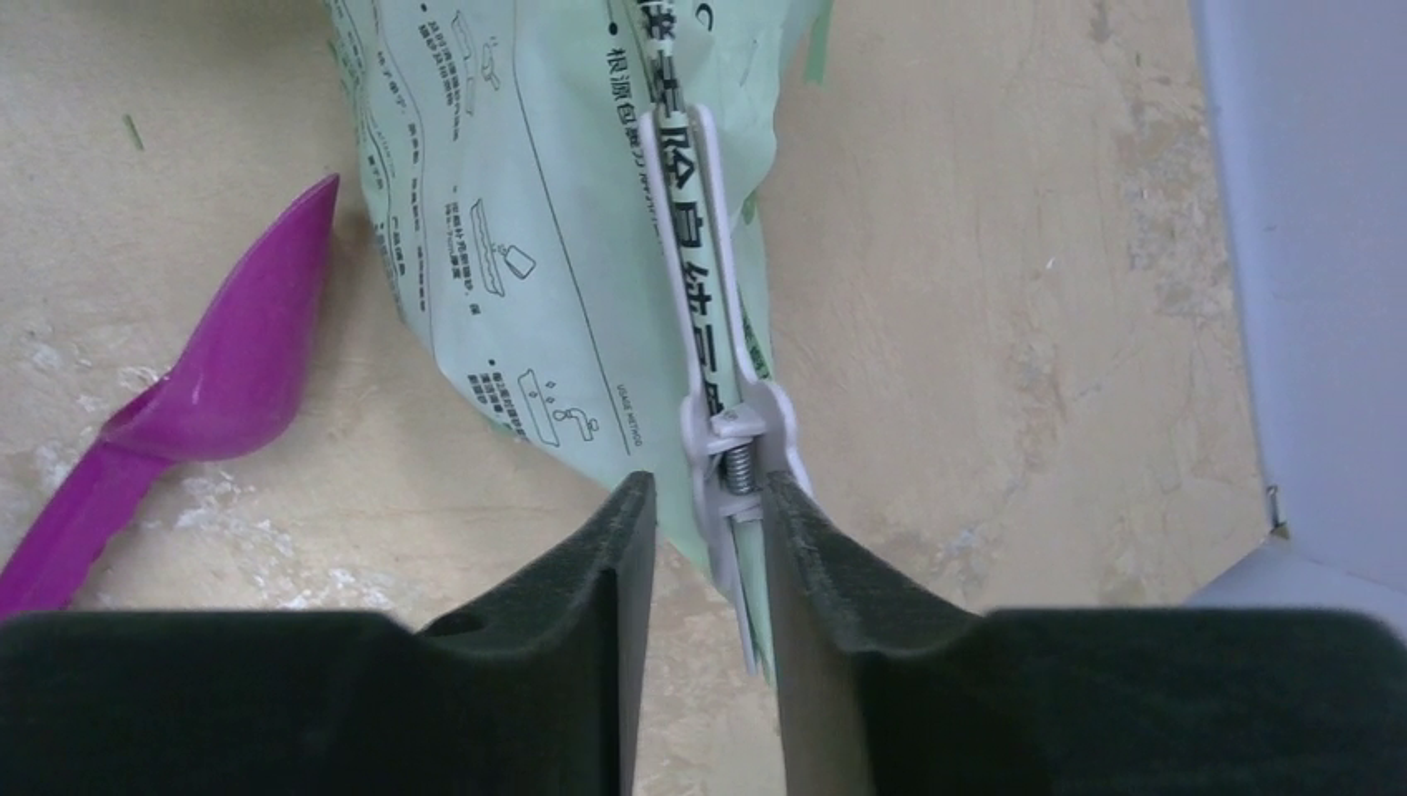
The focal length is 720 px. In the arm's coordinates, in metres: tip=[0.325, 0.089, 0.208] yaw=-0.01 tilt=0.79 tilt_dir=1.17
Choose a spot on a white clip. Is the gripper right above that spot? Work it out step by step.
White clip: at (740, 443)
Where the gripper would land: (698, 474)
Offset right in the picture: about 0.007 m
Offset up in the picture: about 0.007 m
Picture right, in the arm's axes = (cos(yaw), sin(yaw)) = (cos(-0.01), sin(-0.01)) = (1.000, -0.010)
Picture up, in the arm's axes = (-sin(yaw), cos(yaw)) = (0.010, 1.000)
Move = offset right * picture right + offset up * picture up = 0.007 * (1.000, -0.010) + 0.007 * (0.010, 1.000) = (0.007, 0.007) m
New position = tip + move = (0.325, 0.089) + (0.007, 0.007) = (0.332, 0.096) m
Length of the move = sqrt(0.007^2 + 0.007^2) = 0.010 m
Lined up (within 0.02 m)? 0.010 < 0.02, so yes
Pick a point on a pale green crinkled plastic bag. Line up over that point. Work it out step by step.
Pale green crinkled plastic bag: at (495, 83)
Where the gripper would land: (698, 474)
Offset right in the picture: about -0.035 m
Offset up in the picture: about 0.087 m
Picture right, in the arm's axes = (cos(yaw), sin(yaw)) = (cos(-0.01), sin(-0.01)) = (1.000, -0.010)
Picture up, in the arm's axes = (-sin(yaw), cos(yaw)) = (0.010, 1.000)
Move = offset right * picture right + offset up * picture up = -0.035 * (1.000, -0.010) + 0.087 * (0.010, 1.000) = (-0.034, 0.087) m
New position = tip + move = (0.325, 0.089) + (-0.034, 0.087) = (0.291, 0.176) m
Length of the move = sqrt((-0.034)^2 + 0.087^2) = 0.093 m
Lined up before moving (within 0.02 m)? 0.093 >= 0.02, so no
